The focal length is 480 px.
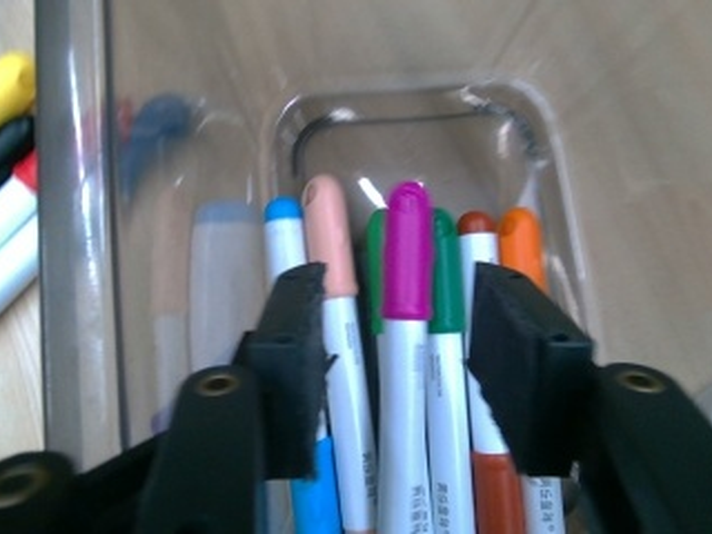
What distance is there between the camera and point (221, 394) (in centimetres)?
6.8

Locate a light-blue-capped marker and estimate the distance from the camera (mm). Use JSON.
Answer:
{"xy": [283, 230], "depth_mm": 179}

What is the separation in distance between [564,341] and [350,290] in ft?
0.354

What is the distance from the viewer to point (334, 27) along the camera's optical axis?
8.24 inches

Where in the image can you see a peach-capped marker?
[332, 277]

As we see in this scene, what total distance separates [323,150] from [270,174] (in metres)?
0.024

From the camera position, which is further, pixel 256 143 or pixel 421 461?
pixel 256 143

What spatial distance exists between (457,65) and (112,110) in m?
0.175

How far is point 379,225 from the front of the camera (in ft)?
0.593

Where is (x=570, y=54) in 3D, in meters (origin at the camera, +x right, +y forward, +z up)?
(0.096, 0.216, 0.095)

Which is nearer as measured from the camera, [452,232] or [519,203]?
[452,232]

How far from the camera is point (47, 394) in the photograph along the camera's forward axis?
0.062 m

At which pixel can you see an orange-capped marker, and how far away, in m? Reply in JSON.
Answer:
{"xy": [519, 236], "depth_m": 0.183}

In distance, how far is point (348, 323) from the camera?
0.567 feet

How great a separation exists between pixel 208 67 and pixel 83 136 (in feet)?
0.506

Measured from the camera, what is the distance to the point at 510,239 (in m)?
0.184

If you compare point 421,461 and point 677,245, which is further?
point 677,245

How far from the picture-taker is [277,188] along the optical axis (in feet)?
0.649

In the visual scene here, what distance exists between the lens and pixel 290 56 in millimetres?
206

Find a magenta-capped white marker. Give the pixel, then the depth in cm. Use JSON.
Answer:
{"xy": [403, 323], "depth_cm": 17.0}

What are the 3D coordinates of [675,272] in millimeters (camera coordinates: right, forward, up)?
(137, 206, -2)

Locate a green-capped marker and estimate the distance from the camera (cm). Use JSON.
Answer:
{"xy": [443, 301], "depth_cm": 17.6}
